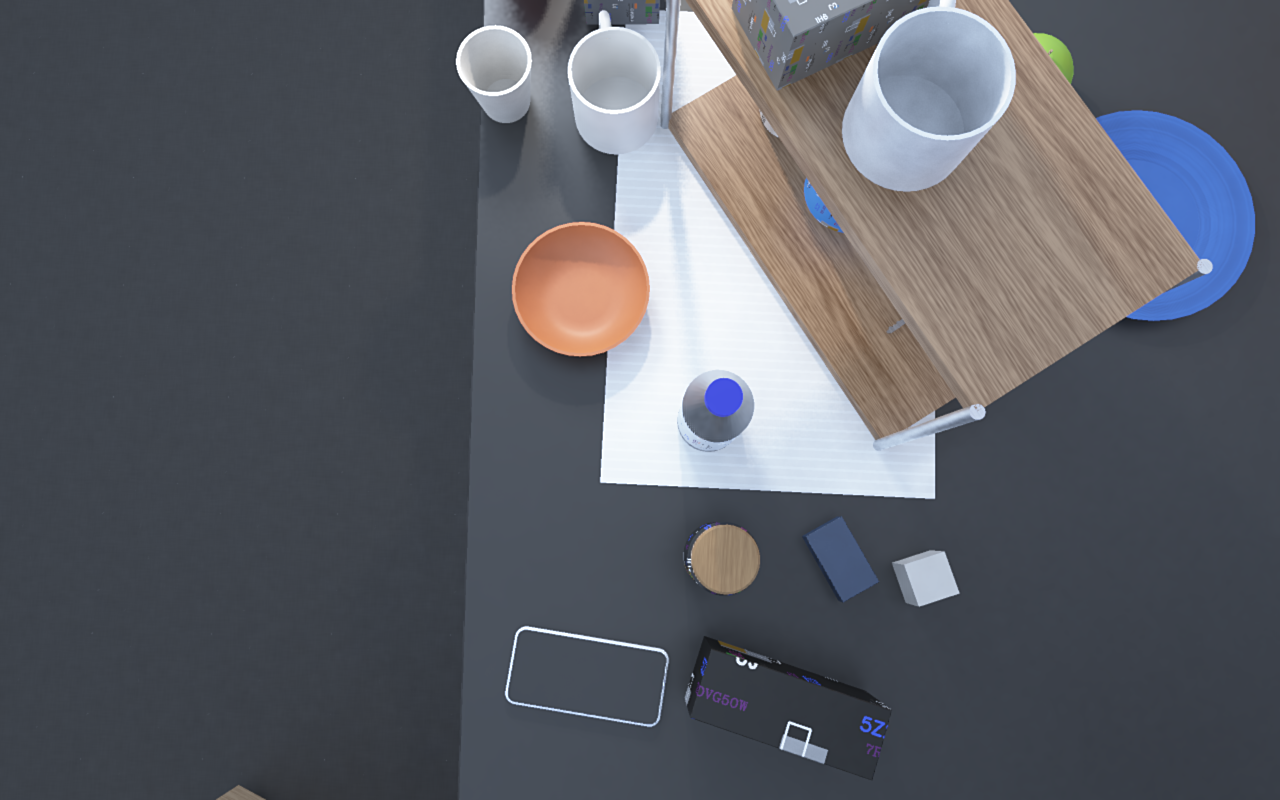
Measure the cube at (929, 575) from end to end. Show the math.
Real size ≈ 4.7 cm
Endpoints: (900, 586), (950, 569)
Apparent size = √((950 − 900)² + (586 − 569)²) = 53 px
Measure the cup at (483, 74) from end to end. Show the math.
Real size ≈ 7.4 cm
Endpoints: (459, 74), (530, 74)
Apparent size = 530 − 459 = 71 px
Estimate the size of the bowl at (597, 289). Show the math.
Real size ≈ 13.4 cm
Endpoints: (512, 289), (649, 289)
Apparent size = 649 − 512 = 137 px
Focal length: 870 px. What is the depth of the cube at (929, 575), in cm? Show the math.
Depth = focal length × real size / apparent size = 870 × 4.7 / 53 = 77.2 cm
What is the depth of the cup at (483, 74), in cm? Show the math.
Depth = focal length × real size / apparent size = 870 × 7.4 / 71 = 90.7 cm
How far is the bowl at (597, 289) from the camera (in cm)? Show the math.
Depth = focal length × real size / apparent size = 870 × 13.4 / 137 = 85.1 cm
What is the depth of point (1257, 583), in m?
0.84
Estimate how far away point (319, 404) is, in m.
1.53
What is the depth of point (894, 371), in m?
0.85
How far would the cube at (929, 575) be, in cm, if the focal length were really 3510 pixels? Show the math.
Depth = focal length × real size / apparent size = 3510 × 4.7 / 53 = 311.3 cm
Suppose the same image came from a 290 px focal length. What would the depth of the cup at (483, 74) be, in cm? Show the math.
Depth = focal length × real size / apparent size = 290 × 7.4 / 71 = 30.2 cm
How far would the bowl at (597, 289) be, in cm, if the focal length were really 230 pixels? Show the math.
Depth = focal length × real size / apparent size = 230 × 13.4 / 137 = 22.5 cm
